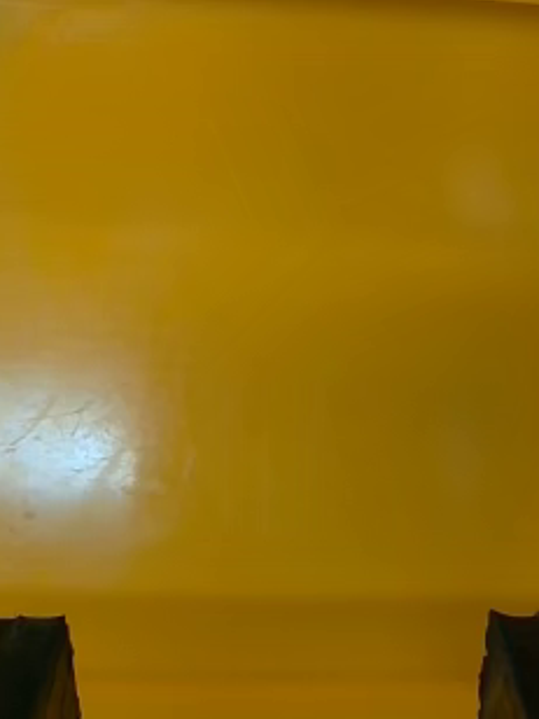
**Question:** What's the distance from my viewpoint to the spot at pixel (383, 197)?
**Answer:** Its depth is about 271 millimetres.

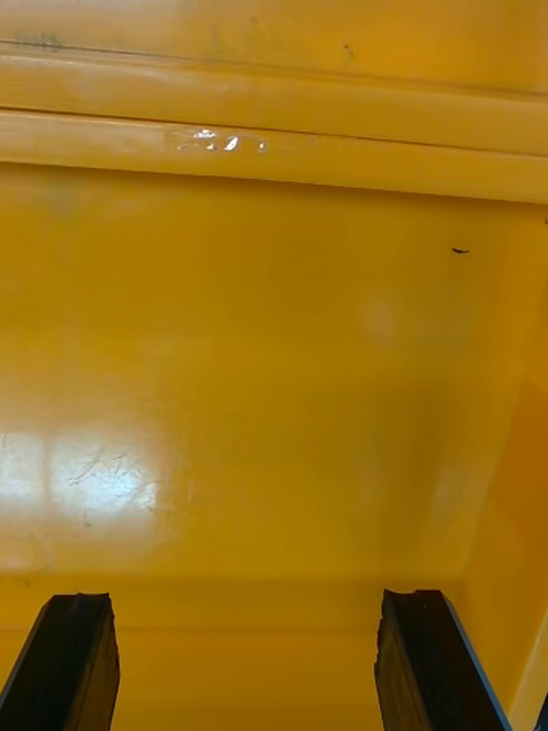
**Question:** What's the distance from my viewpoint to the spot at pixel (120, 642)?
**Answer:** Its depth is about 341 millimetres.

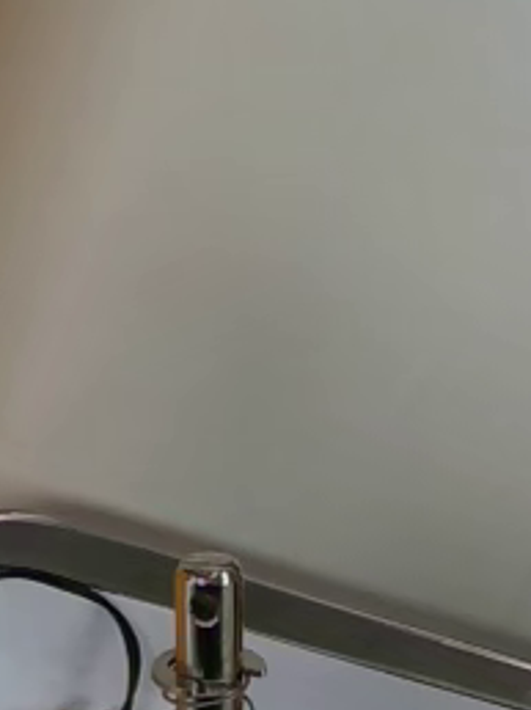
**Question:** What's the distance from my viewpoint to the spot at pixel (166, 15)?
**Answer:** Its depth is about 238 millimetres.

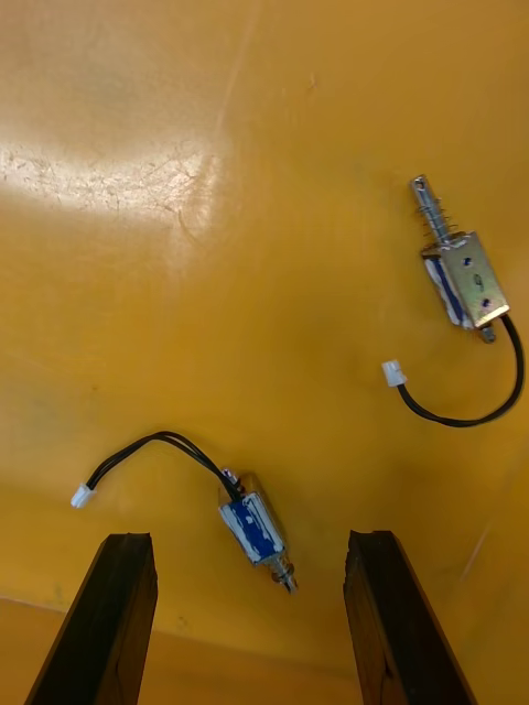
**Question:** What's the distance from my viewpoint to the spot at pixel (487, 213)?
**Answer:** Its depth is about 149 millimetres.

